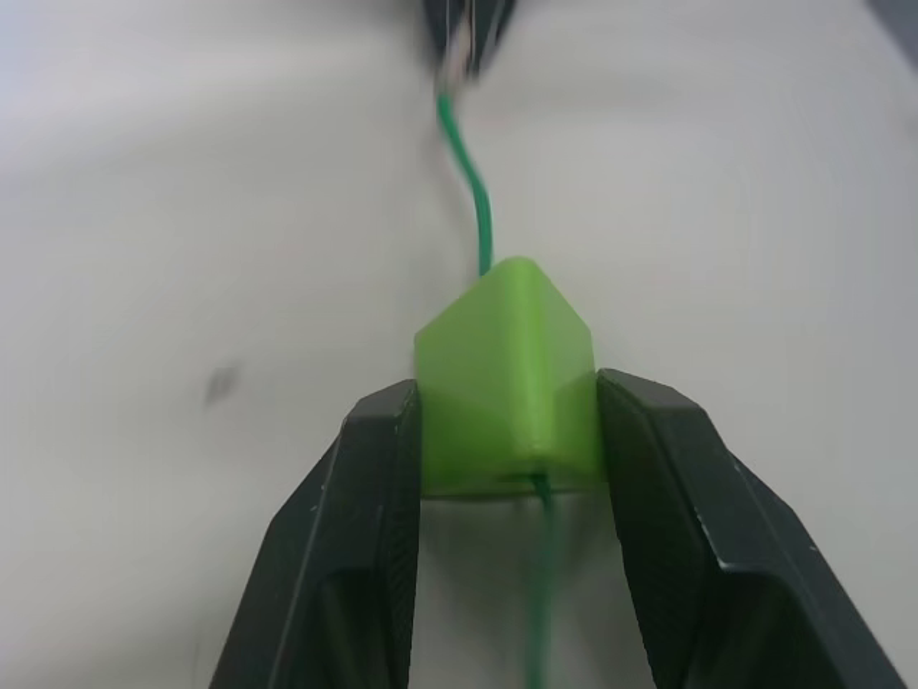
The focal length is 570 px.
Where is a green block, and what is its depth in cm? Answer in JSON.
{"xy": [505, 372], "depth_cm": 8.2}
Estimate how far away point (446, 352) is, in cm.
9.3
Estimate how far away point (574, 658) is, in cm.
8.1
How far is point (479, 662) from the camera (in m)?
0.082
